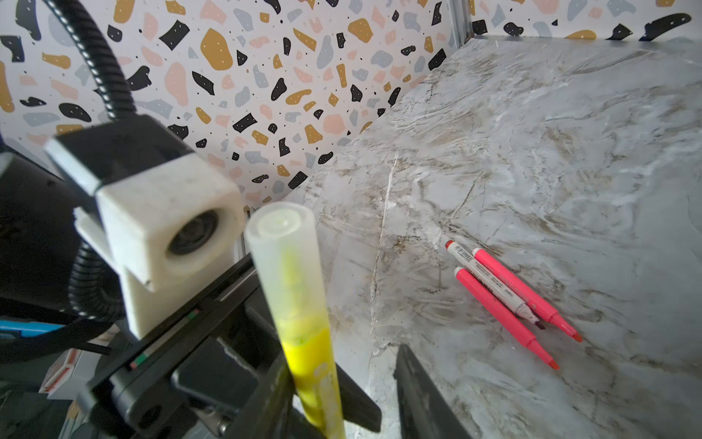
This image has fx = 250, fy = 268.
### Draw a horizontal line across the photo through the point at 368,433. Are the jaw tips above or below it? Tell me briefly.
In the photo, the jaw tips are above the point at 368,433.

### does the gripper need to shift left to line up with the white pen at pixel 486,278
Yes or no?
No.

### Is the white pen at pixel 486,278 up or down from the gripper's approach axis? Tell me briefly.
You'd move down.

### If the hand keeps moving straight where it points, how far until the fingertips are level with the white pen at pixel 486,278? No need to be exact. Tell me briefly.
Still 16cm.

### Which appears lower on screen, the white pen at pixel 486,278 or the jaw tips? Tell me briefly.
The jaw tips are lower in the camera image.

